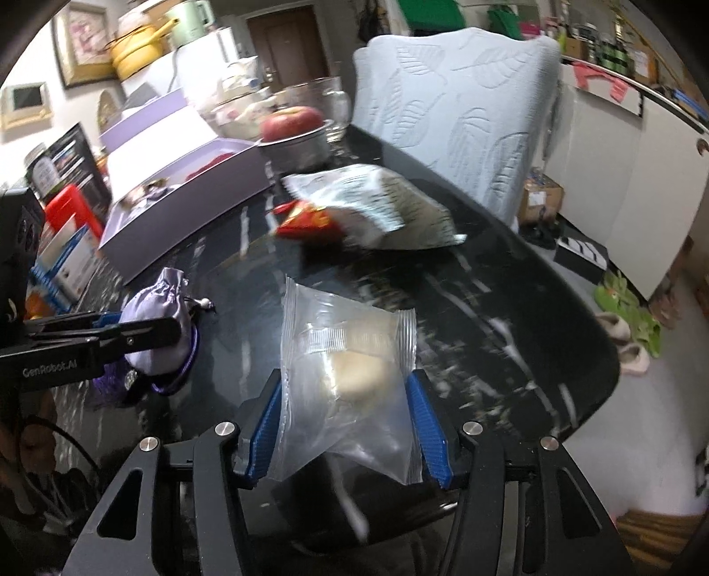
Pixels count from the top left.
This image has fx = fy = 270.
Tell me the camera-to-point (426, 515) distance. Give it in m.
About 0.088 m.
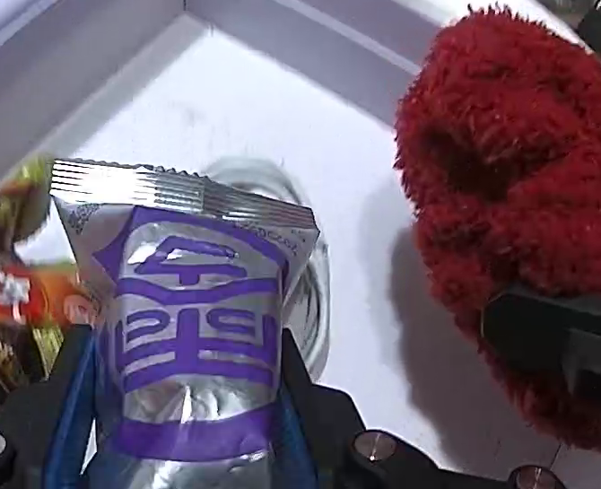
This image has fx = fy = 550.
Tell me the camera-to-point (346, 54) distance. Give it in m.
About 0.192 m.
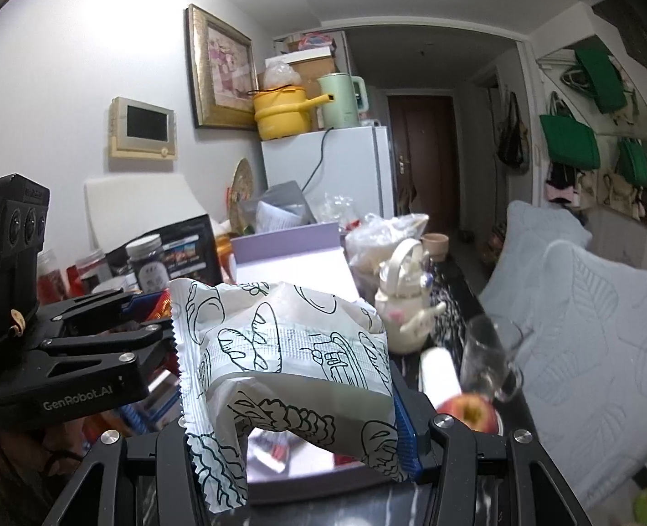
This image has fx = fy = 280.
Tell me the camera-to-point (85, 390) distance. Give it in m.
About 0.067 m.
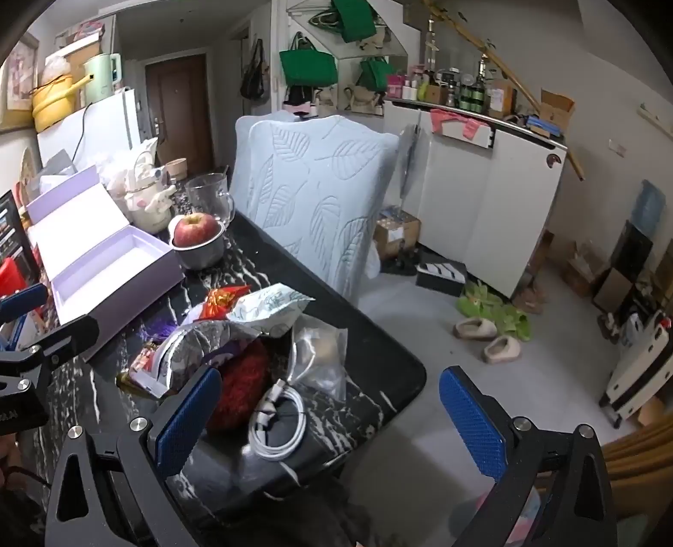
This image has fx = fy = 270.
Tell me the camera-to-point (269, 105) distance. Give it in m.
About 1.856 m.
